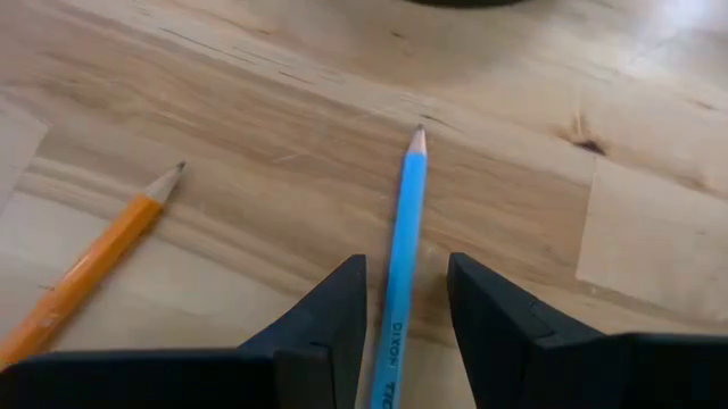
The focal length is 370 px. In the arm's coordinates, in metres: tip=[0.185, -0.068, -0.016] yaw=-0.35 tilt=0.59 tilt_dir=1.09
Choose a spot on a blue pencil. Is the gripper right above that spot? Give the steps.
Blue pencil: pixel (408, 193)
Going straight down, the gripper lands at: (405, 269)
Offset right in the picture ≈ 0.002 m
Offset up in the picture ≈ 0.023 m
Picture right, in the arm's axes = (cos(yaw), sin(yaw)) = (cos(-0.35), sin(-0.35)) = (0.939, -0.343)
Picture up, in the arm's axes = (-sin(yaw), cos(yaw)) = (0.343, 0.939)
Move = offset right * picture right + offset up * picture up = 0.002 * (0.939, -0.343) + 0.023 * (0.343, 0.939) = (0.010, 0.021) m
New position = tip + move = (0.185, -0.068) + (0.010, 0.021) = (0.195, -0.047) m
Length of the move = sqrt(0.010^2 + 0.021^2) = 0.023 m
Lined up (within 0.02 m)? 0.023 >= 0.02, so no
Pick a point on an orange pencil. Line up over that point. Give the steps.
Orange pencil: pixel (92, 267)
Going straight down, the gripper lands at: (405, 269)
Offset right in the picture ≈ -0.088 m
Offset up in the picture ≈ 0.000 m
Picture right, in the arm's axes = (cos(yaw), sin(yaw)) = (cos(-0.35), sin(-0.35)) = (0.939, -0.343)
Picture up, in the arm's axes = (-sin(yaw), cos(yaw)) = (0.343, 0.939)
Move = offset right * picture right + offset up * picture up = -0.088 * (0.939, -0.343) + 0.000 * (0.343, 0.939) = (-0.083, 0.030) m
New position = tip + move = (0.185, -0.068) + (-0.083, 0.030) = (0.102, -0.038) m
Length of the move = sqrt((-0.083)^2 + 0.030^2) = 0.088 m
Already lined up (within 0.02 m)? 0.088 >= 0.02, so no
